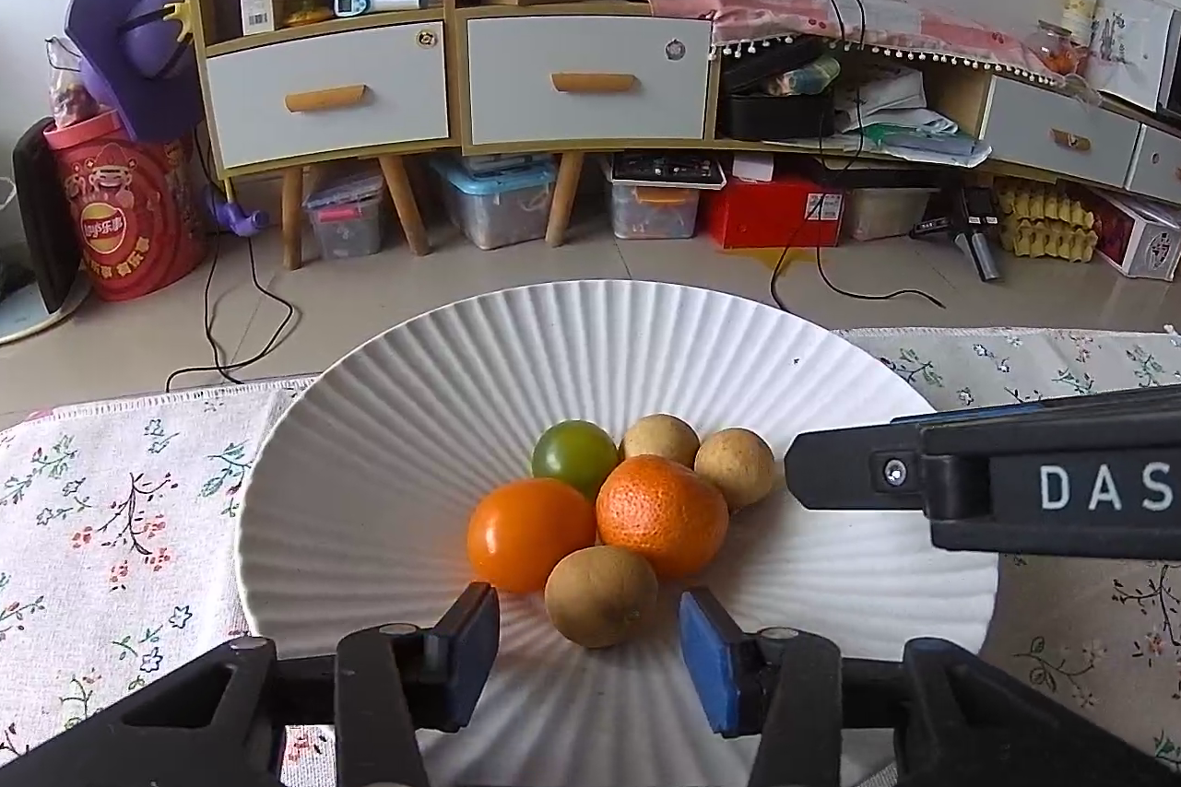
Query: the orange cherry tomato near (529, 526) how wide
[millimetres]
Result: Probably around 34 millimetres.
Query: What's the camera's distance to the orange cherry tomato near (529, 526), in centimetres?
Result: Estimated at 17.2 centimetres.
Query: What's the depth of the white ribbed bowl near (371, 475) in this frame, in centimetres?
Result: That's 19.3 centimetres.
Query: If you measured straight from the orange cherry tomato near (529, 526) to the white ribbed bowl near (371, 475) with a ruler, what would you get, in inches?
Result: roughly 2.1 inches
